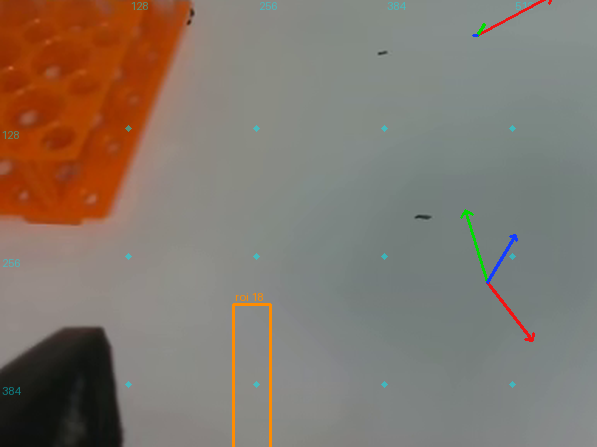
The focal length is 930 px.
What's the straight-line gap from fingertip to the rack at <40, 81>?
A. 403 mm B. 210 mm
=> A
